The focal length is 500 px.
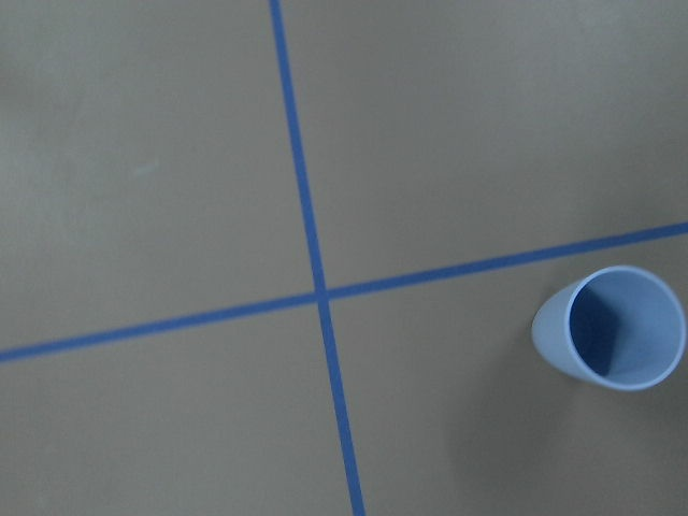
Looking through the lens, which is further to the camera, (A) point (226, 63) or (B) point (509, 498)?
(A) point (226, 63)

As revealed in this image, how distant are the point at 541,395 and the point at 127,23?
0.511 m

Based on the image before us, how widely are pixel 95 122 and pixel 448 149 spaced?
0.329 metres

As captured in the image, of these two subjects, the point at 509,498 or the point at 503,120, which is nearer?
the point at 509,498

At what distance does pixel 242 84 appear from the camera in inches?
18.40

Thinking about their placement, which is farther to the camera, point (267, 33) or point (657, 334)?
point (267, 33)

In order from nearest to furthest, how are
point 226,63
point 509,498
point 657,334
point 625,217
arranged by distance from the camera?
point 657,334 < point 509,498 < point 625,217 < point 226,63

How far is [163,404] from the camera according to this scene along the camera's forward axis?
0.430m

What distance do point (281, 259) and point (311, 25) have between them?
0.225 m

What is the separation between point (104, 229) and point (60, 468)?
209mm

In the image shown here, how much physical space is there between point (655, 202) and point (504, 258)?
5.66 inches

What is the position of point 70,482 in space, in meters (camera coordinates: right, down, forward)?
(-0.233, 0.188, 0.423)

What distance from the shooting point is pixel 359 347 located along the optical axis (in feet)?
1.419

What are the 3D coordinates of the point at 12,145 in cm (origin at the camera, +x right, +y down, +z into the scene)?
(-31.1, -10.8, 46.5)

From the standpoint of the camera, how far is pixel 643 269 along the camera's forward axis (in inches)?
17.15

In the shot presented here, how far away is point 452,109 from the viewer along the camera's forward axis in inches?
18.06

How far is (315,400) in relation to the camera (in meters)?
0.428

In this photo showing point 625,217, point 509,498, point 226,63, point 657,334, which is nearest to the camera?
point 657,334

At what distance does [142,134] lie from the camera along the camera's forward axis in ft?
1.521

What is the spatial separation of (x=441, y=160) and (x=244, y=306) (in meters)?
0.219

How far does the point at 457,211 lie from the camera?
0.446 m

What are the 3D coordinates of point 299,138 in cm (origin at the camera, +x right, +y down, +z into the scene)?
(-4.1, -11.3, 45.9)

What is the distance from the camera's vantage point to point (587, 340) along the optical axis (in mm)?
427
